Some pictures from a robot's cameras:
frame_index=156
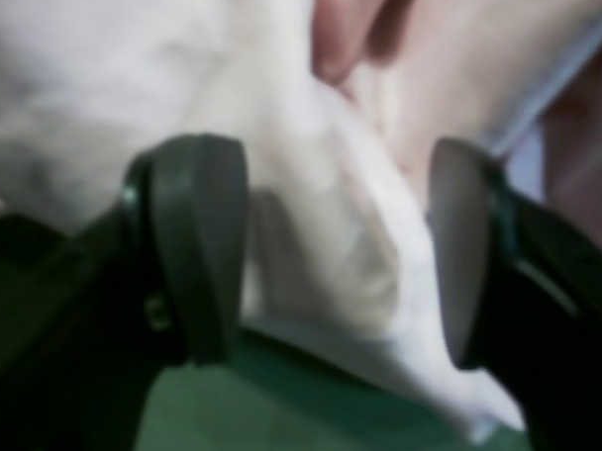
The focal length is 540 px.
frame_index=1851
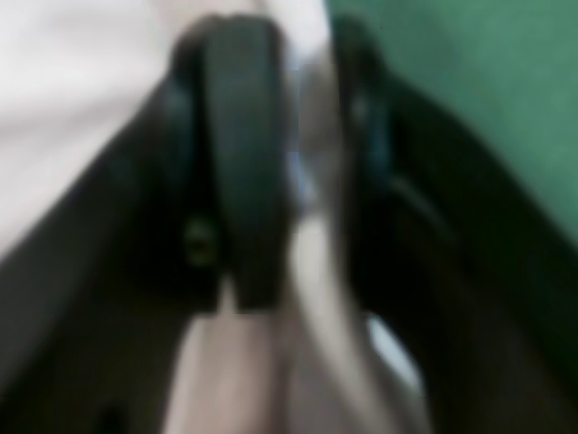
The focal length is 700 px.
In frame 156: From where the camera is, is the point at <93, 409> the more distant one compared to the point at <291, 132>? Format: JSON {"result": false}
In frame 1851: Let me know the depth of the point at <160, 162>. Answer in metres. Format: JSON {"result_m": 0.088}
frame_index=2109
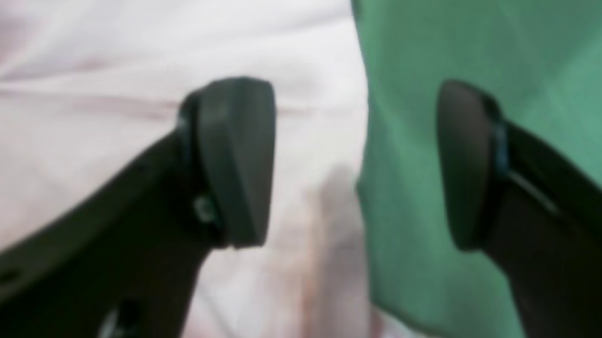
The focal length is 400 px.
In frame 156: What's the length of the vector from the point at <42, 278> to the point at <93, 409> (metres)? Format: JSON {"result_m": 0.020}
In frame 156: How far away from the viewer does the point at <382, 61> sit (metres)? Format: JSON {"result_m": 0.174}
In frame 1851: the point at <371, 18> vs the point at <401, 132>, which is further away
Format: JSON {"result": "point at <371, 18>"}
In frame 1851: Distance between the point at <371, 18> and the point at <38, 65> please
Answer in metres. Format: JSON {"result_m": 0.056}
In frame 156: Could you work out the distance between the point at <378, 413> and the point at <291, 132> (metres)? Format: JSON {"result_m": 0.115}
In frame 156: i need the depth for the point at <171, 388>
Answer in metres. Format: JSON {"result_m": 0.194}
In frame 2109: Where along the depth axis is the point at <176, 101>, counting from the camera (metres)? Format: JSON {"result_m": 0.175}
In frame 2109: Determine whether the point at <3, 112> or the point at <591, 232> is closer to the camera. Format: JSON {"result": "point at <591, 232>"}
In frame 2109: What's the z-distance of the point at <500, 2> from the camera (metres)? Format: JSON {"result_m": 0.164}
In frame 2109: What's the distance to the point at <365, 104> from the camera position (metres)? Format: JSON {"result_m": 0.168}
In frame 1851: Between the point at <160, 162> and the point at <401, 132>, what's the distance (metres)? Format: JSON {"result_m": 0.031}
